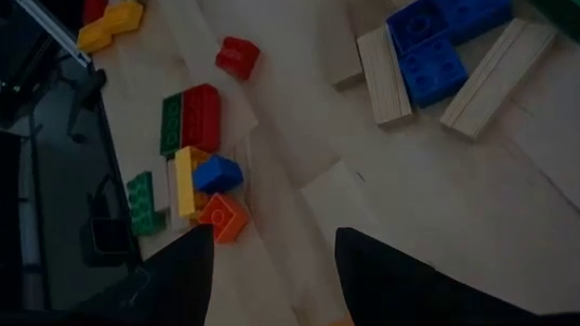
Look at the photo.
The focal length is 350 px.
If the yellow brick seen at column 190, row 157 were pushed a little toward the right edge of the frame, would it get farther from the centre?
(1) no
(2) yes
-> 1
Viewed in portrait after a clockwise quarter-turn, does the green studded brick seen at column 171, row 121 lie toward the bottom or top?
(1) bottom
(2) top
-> 2
